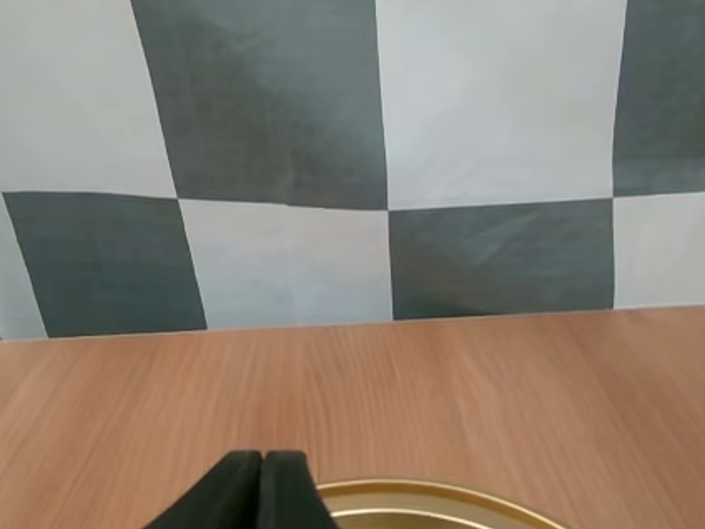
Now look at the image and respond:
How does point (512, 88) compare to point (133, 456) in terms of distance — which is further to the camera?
point (512, 88)

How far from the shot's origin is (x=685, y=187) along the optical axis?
45.7 cm

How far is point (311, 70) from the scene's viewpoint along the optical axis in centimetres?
43.7

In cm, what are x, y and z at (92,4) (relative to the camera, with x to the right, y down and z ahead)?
(-17.1, -17.1, 43.1)

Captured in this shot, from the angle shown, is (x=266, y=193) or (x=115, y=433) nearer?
(x=115, y=433)

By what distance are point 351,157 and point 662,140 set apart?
0.693 ft

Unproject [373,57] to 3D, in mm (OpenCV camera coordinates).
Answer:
(13, -135, 434)

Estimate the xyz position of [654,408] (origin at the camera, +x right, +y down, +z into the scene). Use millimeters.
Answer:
(168, 80, 358)

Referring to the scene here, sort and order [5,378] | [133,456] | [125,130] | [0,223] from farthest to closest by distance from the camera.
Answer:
[0,223]
[125,130]
[5,378]
[133,456]

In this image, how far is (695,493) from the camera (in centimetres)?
30.0

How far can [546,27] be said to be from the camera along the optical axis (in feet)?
1.408

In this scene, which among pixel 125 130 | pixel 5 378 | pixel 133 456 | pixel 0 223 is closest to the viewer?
pixel 133 456

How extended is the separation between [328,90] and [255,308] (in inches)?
7.07

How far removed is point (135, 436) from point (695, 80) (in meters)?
0.419

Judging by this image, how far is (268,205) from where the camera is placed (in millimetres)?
472

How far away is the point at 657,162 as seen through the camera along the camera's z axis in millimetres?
453

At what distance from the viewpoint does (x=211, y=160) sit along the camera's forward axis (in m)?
0.466

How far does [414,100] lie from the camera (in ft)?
1.447

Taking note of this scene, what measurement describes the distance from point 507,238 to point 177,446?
26.5 centimetres

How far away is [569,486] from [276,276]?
10.58 inches

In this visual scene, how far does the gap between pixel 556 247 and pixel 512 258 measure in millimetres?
31

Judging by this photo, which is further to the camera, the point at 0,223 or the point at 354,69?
the point at 0,223

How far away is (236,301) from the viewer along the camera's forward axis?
1.699 ft
